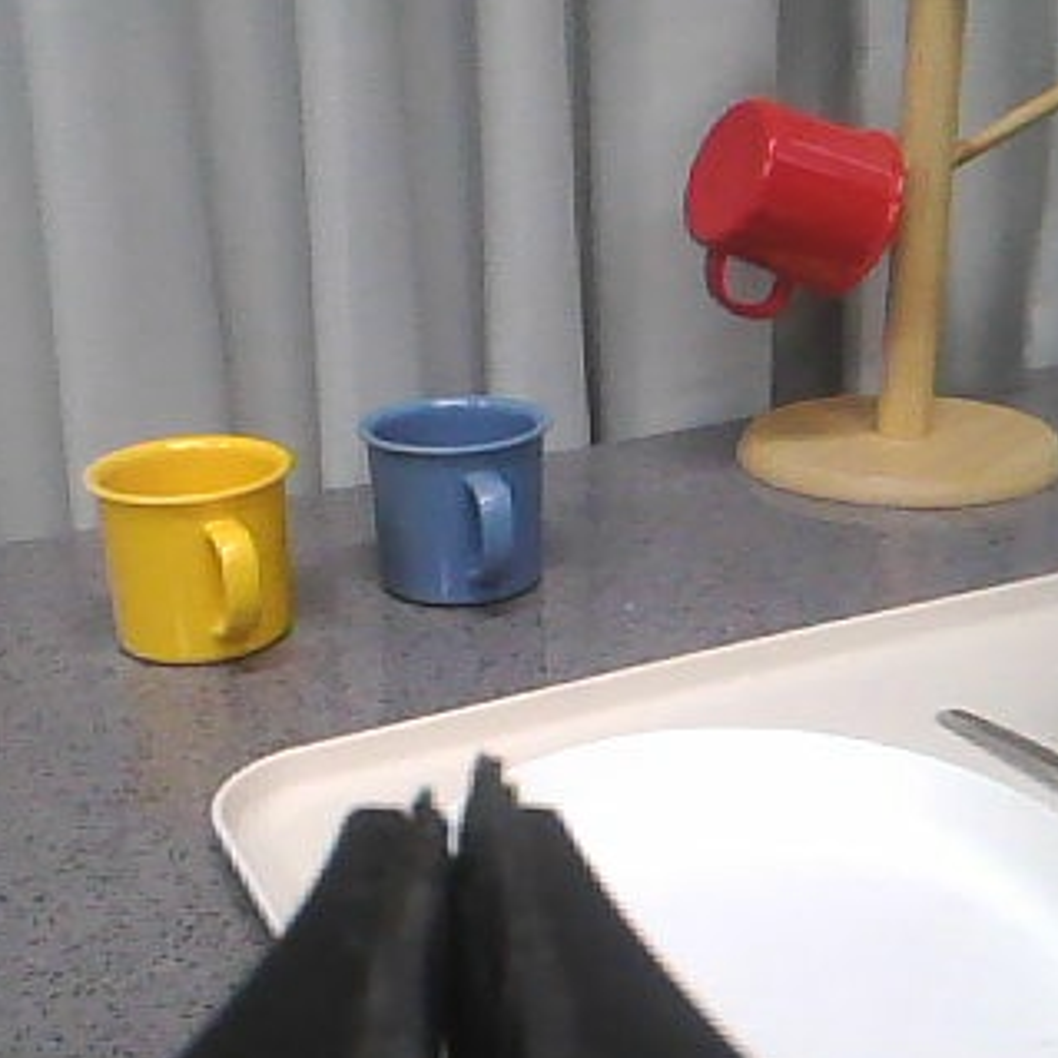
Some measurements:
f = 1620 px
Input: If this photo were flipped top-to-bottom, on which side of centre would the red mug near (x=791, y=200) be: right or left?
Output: right
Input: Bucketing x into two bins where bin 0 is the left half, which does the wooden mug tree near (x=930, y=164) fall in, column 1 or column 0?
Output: column 1
